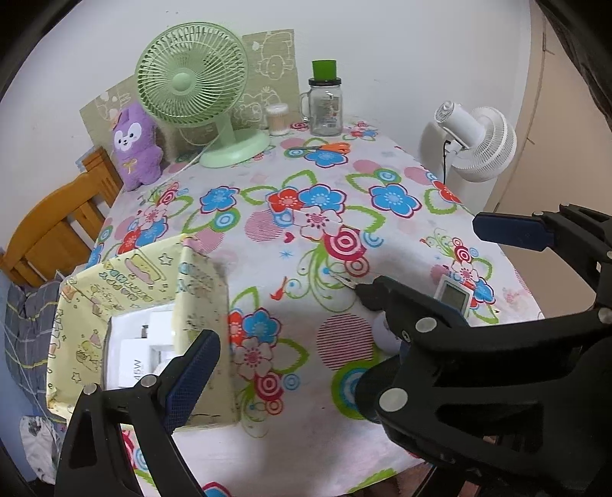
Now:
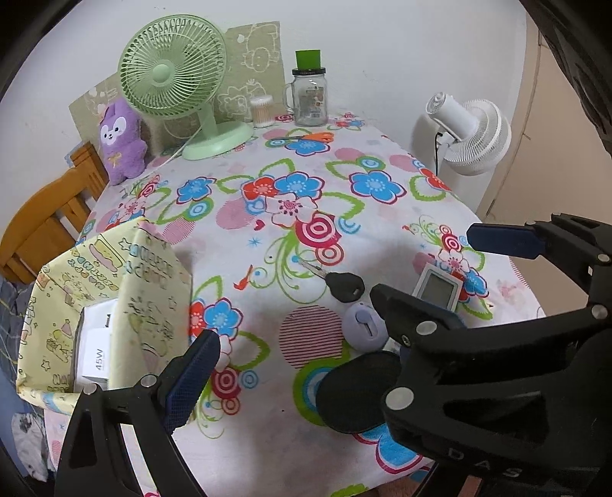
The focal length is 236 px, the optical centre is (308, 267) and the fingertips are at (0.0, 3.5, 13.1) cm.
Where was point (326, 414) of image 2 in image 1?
[362, 409]
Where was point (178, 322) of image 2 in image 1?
[222, 332]
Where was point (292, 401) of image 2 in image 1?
[330, 399]
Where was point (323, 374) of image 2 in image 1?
[358, 374]
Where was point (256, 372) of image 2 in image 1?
[297, 375]
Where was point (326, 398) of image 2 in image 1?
[362, 395]
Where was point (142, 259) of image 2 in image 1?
[191, 277]
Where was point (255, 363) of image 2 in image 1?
[295, 367]
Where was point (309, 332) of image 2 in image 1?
[343, 338]
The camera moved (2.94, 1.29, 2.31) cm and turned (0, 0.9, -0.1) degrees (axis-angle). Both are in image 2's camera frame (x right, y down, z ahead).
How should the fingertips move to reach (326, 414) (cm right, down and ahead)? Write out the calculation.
Match in image 1: (362, 409)
Lens distortion: too large to triangulate
Depth ≈ 13.9 cm
Right of the camera ≈ 1.2 cm
Down from the camera ≈ 10.1 cm
Offset = (right, down, depth) − fingertips = (1.2, 10.1, 13.9) − (0.0, 3.5, 13.1) = (1.2, 6.6, 0.8) cm
Between the fingers? no
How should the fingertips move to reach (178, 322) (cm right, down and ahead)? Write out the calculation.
Match in image 1: (222, 332)
Lens distortion: too large to triangulate
Depth ≈ 17.8 cm
Right of the camera ≈ -11.3 cm
Down from the camera ≈ 4.8 cm
Offset = (right, down, depth) − fingertips = (-11.3, 4.8, 17.8) − (0.0, 3.5, 13.1) = (-11.3, 1.3, 4.7) cm
Between the fingers? no
